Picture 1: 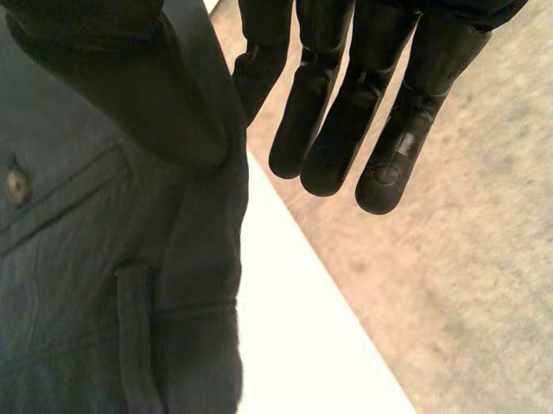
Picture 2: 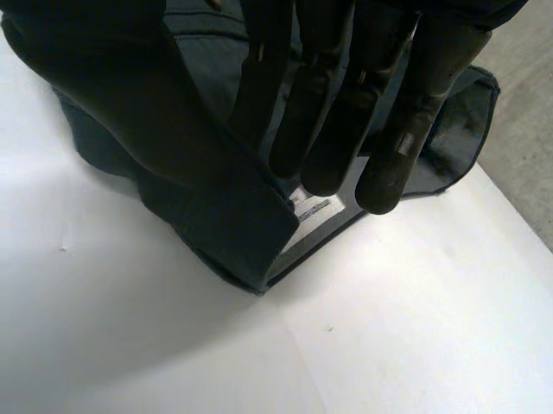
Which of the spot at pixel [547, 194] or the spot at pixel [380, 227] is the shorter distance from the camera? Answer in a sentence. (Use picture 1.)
The nearer one is the spot at pixel [547, 194].
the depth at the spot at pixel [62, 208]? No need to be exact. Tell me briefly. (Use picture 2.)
Roughly 13 centimetres from the viewpoint.
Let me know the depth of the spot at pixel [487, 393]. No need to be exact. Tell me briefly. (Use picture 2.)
About 20 centimetres from the camera.
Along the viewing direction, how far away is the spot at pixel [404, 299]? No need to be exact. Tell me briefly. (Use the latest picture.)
21 centimetres.
